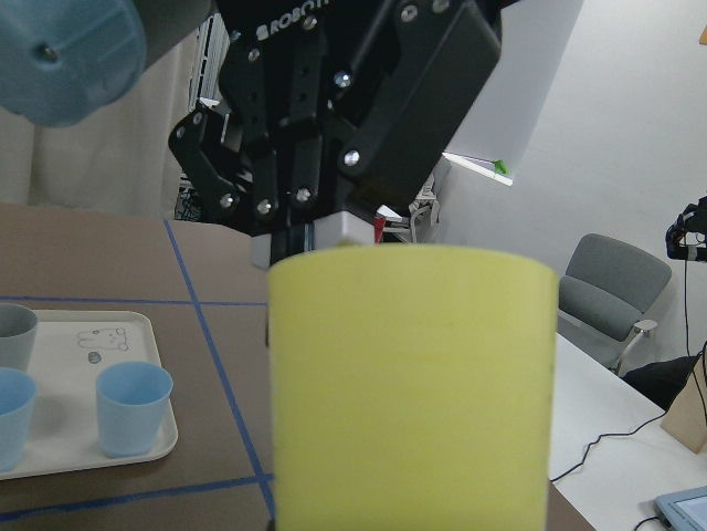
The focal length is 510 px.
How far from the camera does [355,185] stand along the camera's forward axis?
17.3 centimetres

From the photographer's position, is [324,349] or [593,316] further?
[593,316]

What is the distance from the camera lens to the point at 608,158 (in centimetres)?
271.9

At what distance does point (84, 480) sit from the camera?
514mm

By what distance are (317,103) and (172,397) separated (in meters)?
0.578

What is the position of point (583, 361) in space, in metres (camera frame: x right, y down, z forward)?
(0.621, 0.264, 1.386)

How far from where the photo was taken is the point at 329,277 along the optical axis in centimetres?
11.2

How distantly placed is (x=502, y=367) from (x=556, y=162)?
315.7 centimetres

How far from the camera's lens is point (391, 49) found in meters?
0.182

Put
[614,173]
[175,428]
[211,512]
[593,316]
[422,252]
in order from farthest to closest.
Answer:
1. [614,173]
2. [593,316]
3. [175,428]
4. [211,512]
5. [422,252]

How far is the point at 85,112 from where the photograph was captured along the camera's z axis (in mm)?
247

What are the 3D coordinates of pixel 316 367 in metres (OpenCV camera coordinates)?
(-0.009, 0.023, 0.114)

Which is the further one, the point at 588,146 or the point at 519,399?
the point at 588,146

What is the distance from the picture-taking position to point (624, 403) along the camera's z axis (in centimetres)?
122.7

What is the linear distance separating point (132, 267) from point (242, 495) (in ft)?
1.819

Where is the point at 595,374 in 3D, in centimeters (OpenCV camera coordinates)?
(62.6, 28.7, 132.5)

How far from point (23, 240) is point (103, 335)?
342 millimetres

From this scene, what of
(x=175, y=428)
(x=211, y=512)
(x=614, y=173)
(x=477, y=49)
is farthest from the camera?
(x=614, y=173)

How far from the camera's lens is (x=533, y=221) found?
121.89 inches

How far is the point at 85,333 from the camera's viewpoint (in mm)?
732

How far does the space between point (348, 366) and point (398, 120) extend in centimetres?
9.0

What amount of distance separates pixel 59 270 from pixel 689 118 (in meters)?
2.666

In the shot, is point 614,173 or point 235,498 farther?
point 614,173
